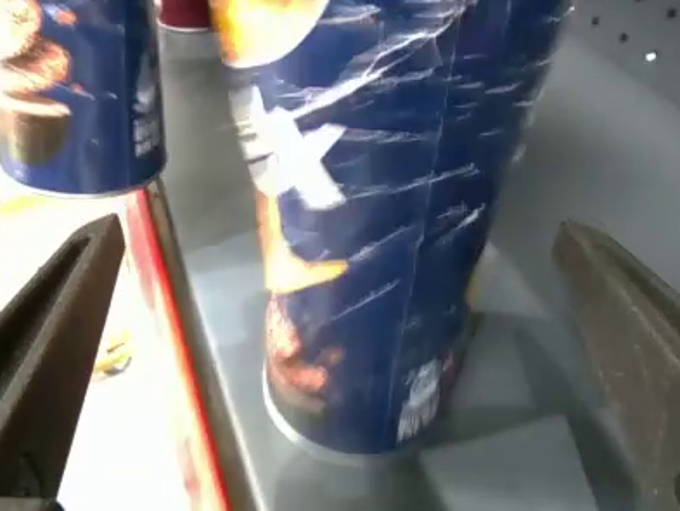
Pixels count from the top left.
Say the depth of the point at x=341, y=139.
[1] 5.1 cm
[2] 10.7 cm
2

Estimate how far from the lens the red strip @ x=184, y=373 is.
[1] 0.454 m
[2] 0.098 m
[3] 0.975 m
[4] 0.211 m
4

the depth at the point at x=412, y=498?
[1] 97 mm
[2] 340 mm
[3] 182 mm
3

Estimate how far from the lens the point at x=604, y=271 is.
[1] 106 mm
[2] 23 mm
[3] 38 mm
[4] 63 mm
1

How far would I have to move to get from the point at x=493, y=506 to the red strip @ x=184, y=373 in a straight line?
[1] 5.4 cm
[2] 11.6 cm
2

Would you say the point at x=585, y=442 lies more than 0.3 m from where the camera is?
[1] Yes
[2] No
2

